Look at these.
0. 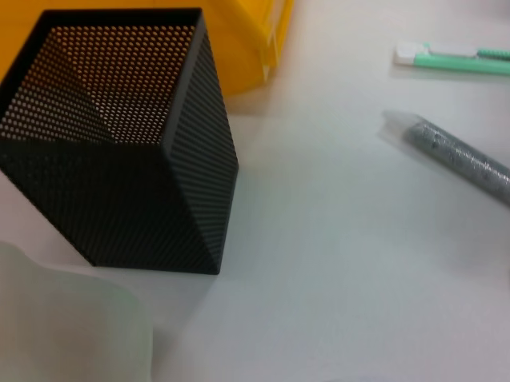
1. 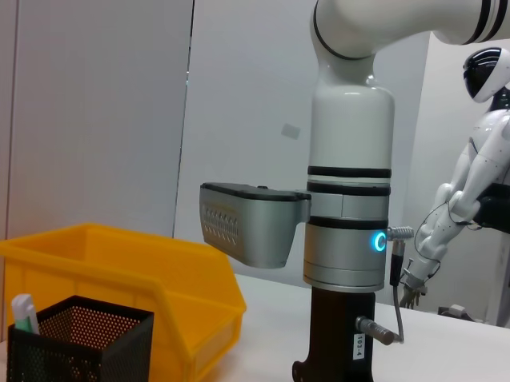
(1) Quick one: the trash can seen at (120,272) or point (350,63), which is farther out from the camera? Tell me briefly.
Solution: The trash can seen at (120,272) is the farther one.
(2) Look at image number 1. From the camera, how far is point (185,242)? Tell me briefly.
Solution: Point (185,242) sits about 550 millimeters away.
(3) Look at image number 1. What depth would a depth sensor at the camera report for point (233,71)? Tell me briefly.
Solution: Somewhere near 838 millimeters.
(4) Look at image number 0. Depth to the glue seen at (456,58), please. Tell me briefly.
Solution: Roughly 301 millimeters from the viewpoint.
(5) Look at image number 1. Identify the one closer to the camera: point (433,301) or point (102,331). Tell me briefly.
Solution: Point (102,331).
